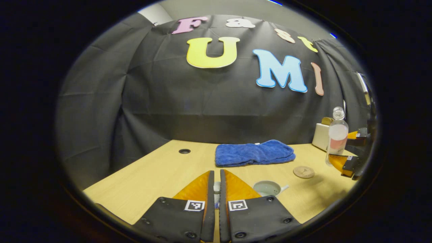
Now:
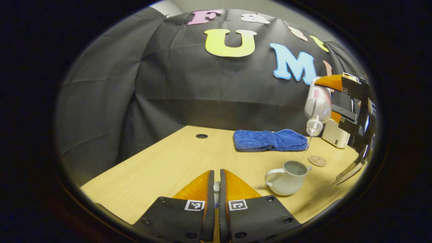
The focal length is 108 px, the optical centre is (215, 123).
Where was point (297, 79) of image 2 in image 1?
[282, 86]
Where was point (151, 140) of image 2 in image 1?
[140, 153]
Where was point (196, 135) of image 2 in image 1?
[179, 151]
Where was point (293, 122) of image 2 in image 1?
[279, 131]
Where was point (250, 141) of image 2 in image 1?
[230, 156]
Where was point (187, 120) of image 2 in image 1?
[171, 135]
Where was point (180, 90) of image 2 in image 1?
[163, 104]
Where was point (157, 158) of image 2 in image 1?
[140, 175]
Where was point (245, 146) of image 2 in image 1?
[224, 162]
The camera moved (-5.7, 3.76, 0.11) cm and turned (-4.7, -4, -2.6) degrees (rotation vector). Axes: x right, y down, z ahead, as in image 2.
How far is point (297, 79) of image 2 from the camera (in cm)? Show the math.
Match in image 1: (282, 86)
Lens distortion: too large to triangulate
Depth by eye ~ 48.7 cm
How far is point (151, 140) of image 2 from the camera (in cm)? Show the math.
Match in image 1: (140, 153)
Lens distortion: too large to triangulate
Depth by eye ~ 70.6 cm
